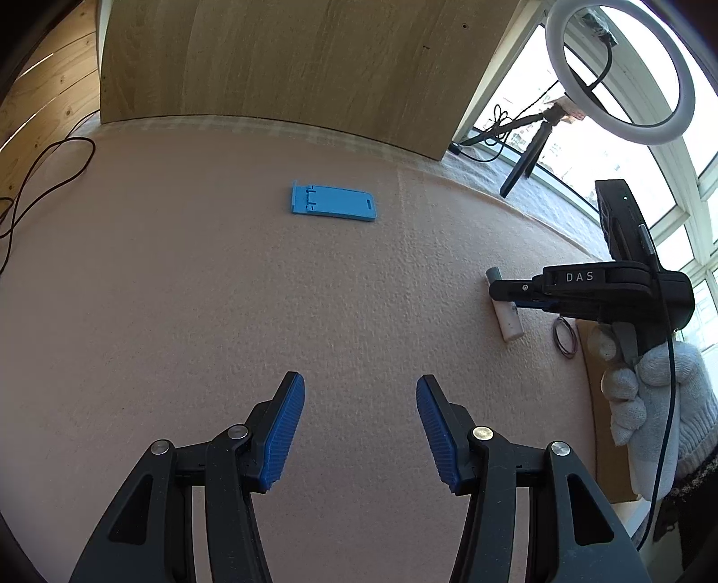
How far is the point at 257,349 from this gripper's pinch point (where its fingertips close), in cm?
7.2

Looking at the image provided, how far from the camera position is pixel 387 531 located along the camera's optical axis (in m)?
0.130

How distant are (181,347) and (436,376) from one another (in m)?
0.175

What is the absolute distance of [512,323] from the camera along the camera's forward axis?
8.69 inches

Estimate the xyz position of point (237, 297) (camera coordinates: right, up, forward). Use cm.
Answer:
(-8.3, 0.6, 17.3)

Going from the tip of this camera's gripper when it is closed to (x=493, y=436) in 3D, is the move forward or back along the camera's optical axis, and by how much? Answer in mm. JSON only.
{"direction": "back", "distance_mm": 60}

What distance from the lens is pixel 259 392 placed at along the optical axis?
0.495ft

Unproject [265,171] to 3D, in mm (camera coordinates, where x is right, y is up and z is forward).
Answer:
(-93, 132, 236)

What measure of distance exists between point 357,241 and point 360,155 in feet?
0.460

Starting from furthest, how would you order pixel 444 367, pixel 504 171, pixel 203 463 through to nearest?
pixel 504 171 → pixel 444 367 → pixel 203 463

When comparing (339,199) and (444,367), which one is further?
(339,199)

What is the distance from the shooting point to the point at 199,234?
184 mm

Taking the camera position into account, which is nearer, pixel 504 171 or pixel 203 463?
pixel 203 463

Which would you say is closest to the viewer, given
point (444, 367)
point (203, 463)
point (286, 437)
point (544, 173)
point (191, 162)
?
point (203, 463)

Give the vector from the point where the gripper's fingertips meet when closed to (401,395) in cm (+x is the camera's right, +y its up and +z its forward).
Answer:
(2.7, -2.5, 4.6)

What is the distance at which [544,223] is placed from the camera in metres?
0.377

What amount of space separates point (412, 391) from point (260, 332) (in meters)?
0.108

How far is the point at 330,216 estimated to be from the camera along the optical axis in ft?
0.751

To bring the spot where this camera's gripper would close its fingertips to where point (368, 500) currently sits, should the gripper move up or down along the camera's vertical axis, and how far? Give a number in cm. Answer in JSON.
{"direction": "down", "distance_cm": 8.3}

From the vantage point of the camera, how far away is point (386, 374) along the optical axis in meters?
0.180

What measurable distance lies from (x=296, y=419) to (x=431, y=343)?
12.9 cm

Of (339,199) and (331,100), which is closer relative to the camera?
(339,199)

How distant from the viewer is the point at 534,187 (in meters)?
0.451

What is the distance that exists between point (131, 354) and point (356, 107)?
1.149 feet

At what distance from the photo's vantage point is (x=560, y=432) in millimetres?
200

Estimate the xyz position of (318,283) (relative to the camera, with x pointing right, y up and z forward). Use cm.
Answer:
(-3.0, 1.6, 19.6)

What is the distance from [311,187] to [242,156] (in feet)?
0.300
